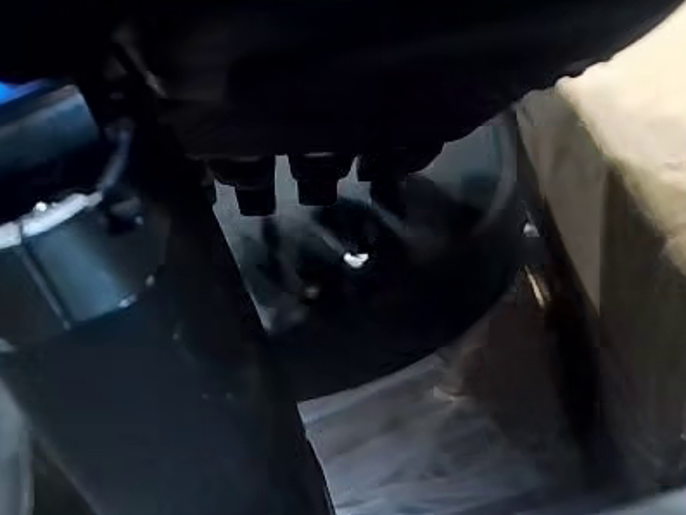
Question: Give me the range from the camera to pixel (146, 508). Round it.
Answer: Roughly 6 centimeters.

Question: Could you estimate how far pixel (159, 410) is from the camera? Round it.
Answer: Roughly 6 centimeters.

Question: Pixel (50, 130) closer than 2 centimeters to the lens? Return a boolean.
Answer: False

